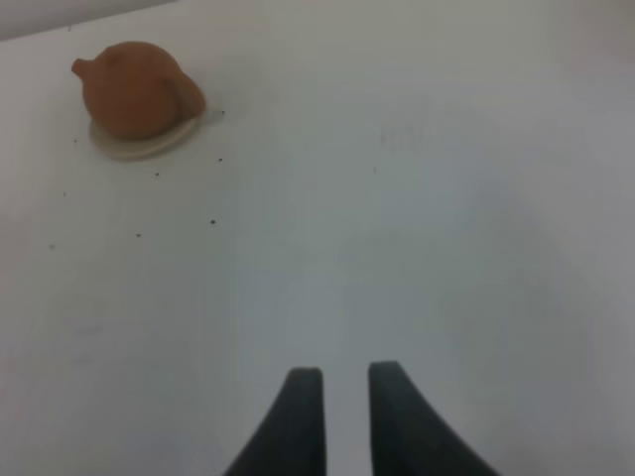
Prompt: Report the depth value at the brown teapot.
Response: 504 millimeters.

Prompt: What lateral offset separates the brown teapot from the gripper's fingertips?
Response: 143 millimeters left.

